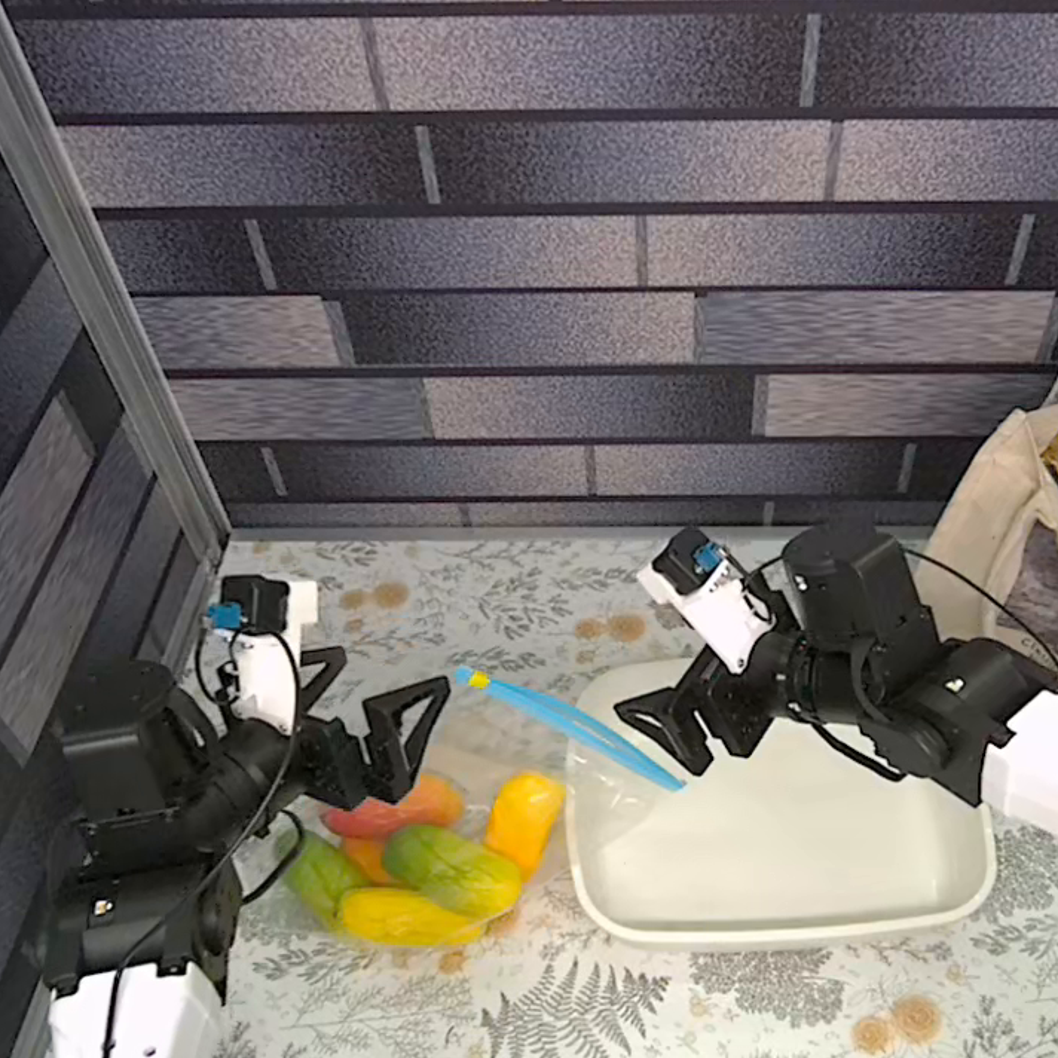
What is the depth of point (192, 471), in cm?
118.0
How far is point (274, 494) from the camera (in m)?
1.237
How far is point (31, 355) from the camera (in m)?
0.940
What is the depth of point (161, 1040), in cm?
48.0
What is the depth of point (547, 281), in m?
1.033
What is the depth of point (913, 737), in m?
0.577
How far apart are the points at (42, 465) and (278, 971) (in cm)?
49.1
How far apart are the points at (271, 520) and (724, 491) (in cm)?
53.4
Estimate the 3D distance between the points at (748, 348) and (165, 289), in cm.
56.6
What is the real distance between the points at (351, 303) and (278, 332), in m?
0.086
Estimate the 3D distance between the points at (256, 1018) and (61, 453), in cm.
53.4
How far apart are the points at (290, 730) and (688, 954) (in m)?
0.424
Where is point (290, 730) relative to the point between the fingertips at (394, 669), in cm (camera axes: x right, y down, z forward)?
-3.9, 3.3, -9.1
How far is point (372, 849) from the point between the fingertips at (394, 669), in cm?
23.5
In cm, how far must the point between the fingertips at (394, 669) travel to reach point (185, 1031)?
29.2
